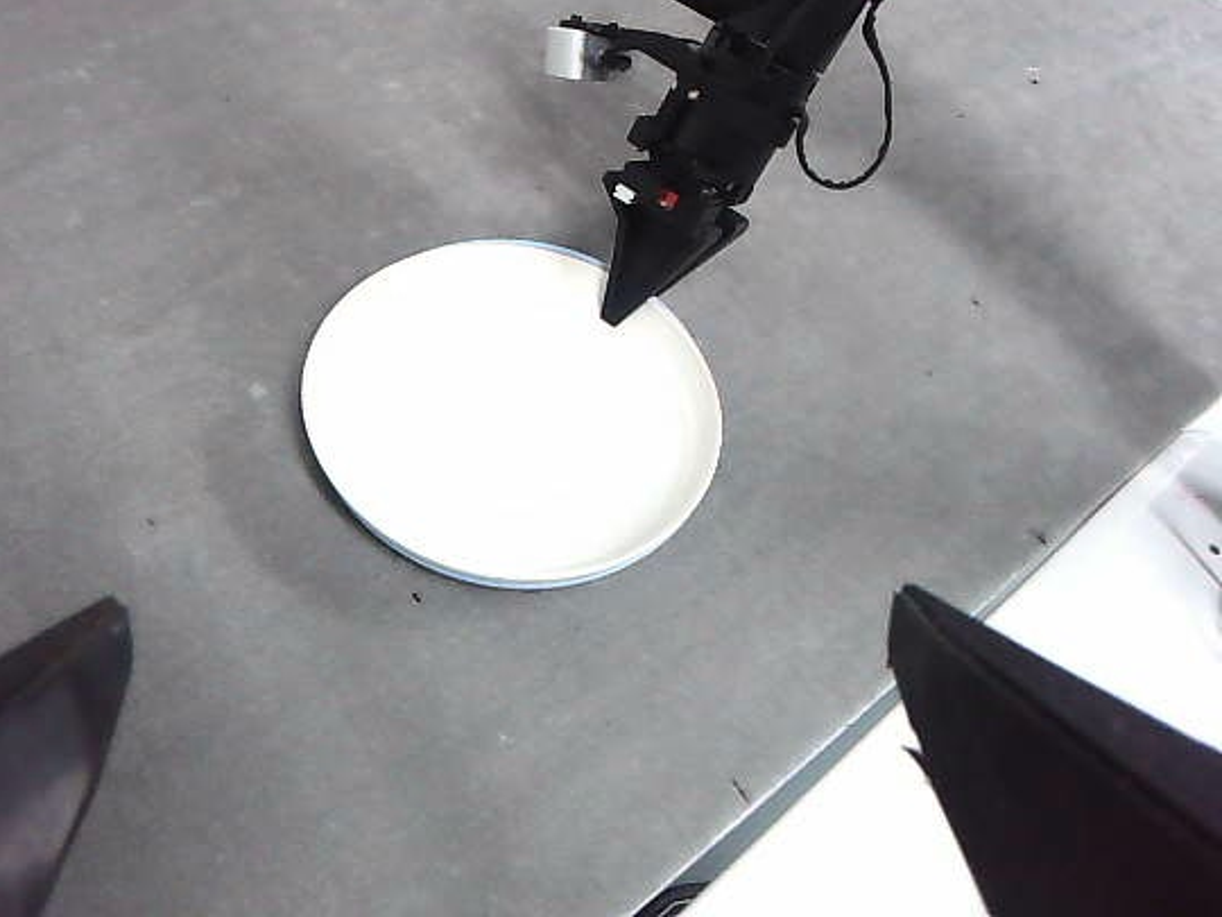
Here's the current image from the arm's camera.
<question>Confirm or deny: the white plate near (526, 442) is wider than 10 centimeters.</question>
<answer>yes</answer>
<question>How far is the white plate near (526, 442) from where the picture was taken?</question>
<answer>51.2 centimeters</answer>
